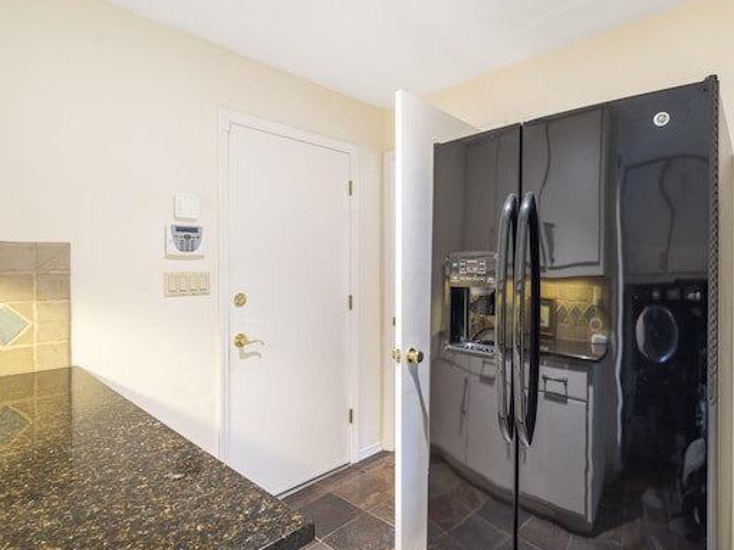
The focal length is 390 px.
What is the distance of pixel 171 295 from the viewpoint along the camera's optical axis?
73.0 inches

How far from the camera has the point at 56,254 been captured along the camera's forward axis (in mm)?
1580

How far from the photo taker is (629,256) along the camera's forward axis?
1.00 metres

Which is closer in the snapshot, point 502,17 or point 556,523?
point 556,523

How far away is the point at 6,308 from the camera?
150cm

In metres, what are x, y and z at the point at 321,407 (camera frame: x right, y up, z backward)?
(-0.26, -0.78, -2.39)

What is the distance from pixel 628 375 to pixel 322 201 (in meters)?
1.81

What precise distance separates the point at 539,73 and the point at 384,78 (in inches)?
33.5

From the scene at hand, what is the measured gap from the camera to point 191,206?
6.18 feet

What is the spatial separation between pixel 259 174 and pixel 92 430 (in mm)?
1424

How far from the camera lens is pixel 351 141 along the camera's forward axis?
2508 millimetres

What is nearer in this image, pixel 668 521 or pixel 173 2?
pixel 668 521

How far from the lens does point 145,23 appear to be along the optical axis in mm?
1773

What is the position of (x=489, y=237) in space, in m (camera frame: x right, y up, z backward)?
(0.42, 0.13, -1.32)

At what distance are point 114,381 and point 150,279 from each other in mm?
433

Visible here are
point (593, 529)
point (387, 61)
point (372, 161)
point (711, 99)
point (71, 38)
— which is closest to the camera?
point (711, 99)

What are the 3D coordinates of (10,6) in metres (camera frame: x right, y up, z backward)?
(-1.25, 0.95, -1.49)

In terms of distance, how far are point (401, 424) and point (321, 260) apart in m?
1.11

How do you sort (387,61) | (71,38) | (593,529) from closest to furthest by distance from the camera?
(593,529)
(71,38)
(387,61)

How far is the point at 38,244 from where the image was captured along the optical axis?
1548 mm

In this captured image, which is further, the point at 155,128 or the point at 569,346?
the point at 155,128

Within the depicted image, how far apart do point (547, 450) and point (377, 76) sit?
2.04m

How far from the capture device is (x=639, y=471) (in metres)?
1.01
